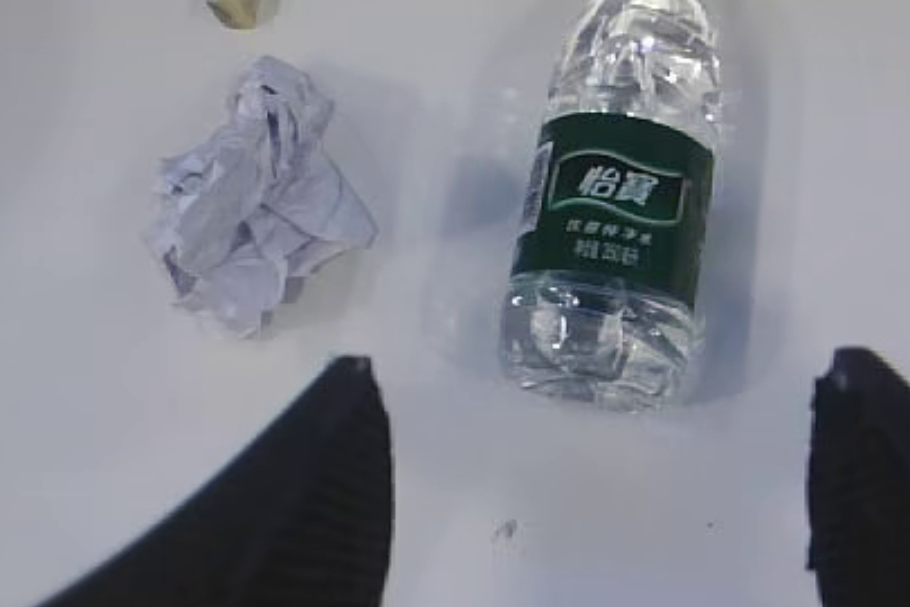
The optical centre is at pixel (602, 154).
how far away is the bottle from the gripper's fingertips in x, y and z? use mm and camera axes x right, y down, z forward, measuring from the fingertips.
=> (1, 25, 205)
